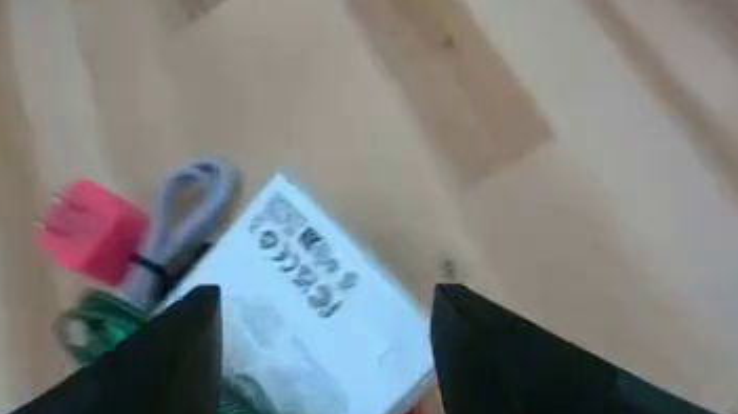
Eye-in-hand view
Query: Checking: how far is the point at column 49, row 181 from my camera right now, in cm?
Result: 33.2 cm.
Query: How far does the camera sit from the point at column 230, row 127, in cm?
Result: 30.3 cm.
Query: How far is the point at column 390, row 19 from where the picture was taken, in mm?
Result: 292 mm.
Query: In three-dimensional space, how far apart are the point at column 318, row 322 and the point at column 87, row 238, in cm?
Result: 11.3 cm.
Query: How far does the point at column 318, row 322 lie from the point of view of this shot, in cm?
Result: 20.8 cm.
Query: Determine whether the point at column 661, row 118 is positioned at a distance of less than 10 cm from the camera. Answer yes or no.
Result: No.
